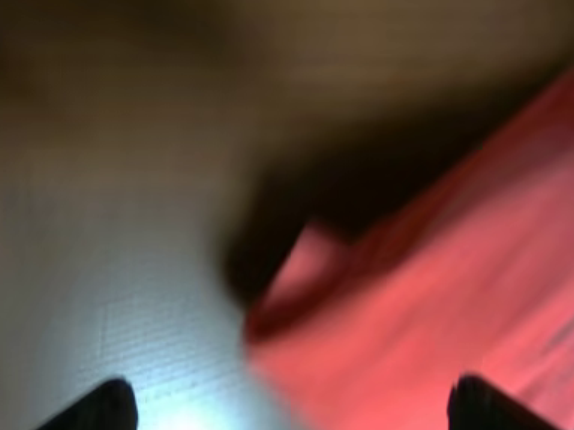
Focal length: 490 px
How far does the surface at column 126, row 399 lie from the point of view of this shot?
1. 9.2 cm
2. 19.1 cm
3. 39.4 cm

1. 9.2 cm

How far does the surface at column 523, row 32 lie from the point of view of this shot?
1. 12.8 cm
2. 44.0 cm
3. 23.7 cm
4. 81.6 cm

3. 23.7 cm

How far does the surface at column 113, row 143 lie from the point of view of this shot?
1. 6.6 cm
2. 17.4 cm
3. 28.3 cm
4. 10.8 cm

2. 17.4 cm

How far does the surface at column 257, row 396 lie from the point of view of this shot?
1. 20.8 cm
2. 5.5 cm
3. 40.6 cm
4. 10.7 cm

1. 20.8 cm

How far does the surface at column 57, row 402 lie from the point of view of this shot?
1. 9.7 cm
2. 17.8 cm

2. 17.8 cm

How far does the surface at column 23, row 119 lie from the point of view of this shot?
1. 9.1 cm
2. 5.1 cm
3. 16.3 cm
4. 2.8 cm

3. 16.3 cm

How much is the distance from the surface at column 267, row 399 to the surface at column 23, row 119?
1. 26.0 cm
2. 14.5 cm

2. 14.5 cm

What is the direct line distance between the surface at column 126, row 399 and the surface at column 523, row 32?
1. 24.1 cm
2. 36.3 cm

1. 24.1 cm

